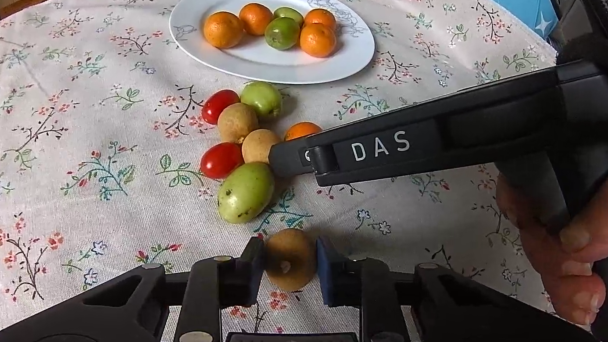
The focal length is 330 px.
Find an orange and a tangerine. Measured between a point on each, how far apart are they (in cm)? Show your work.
Orange: at (222, 30), depth ≈ 25.2 cm
Tangerine: at (317, 39), depth ≈ 27.2 cm
Gap across the image ≈ 8.0 cm
Depth gap = 27.2 - 25.2 = 2.0 cm
Straight-line distance = sqrt(gap across the image^2 + depth gap^2) = sqrt(8.0^2 + 2.0^2) = 8.2 cm
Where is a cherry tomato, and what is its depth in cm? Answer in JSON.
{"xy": [222, 99], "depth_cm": 21.8}
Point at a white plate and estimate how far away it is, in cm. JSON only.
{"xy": [252, 59], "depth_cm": 26.9}
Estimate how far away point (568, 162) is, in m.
0.08
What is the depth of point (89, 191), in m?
0.17
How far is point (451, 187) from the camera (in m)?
0.22
